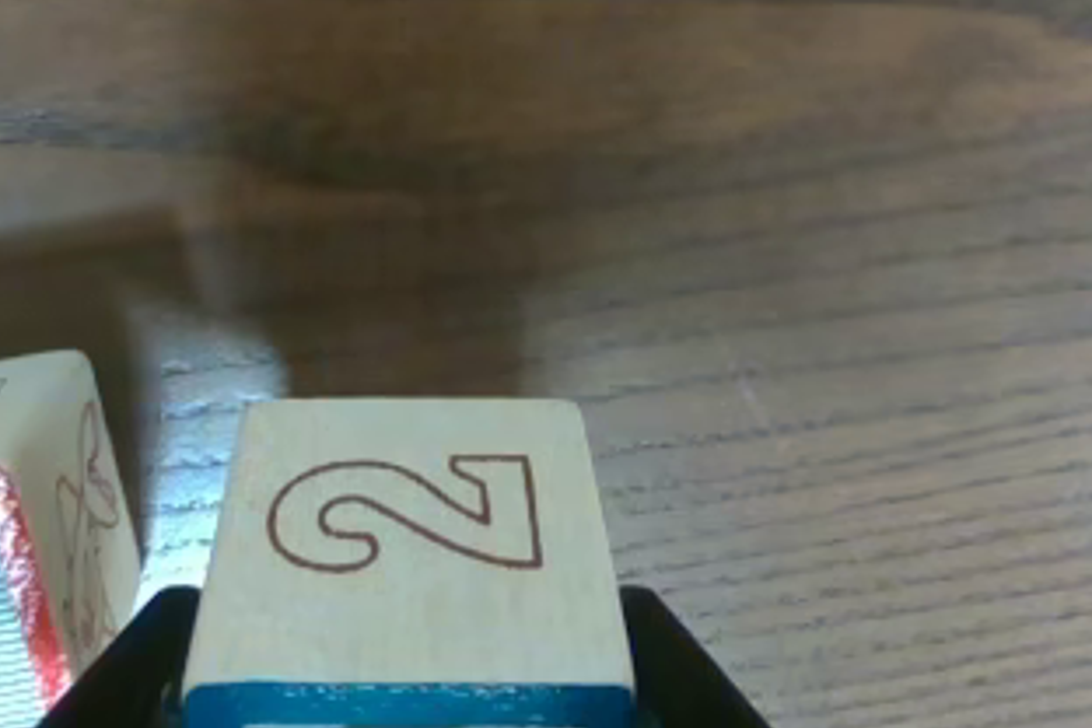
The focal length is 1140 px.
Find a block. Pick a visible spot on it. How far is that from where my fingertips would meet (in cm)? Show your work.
Where the fingertips would meet: pixel (383, 653), depth ≈ 9.5 cm
Block: pixel (411, 666), depth ≈ 7.3 cm
Forward = object depth − fingertip depth = 7.3 − 9.5 = -2.2 cm
Right of the fingertips ≈ 0.2 cm
Down from the fingertips ≈ -0.7 cm
Total distance = √(forward² + right² + down²) = √((-2.2)² + 0.2² + (-0.7)²) = 2.3 cm
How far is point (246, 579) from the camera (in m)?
0.08
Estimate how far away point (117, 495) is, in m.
0.12
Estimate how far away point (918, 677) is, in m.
0.14
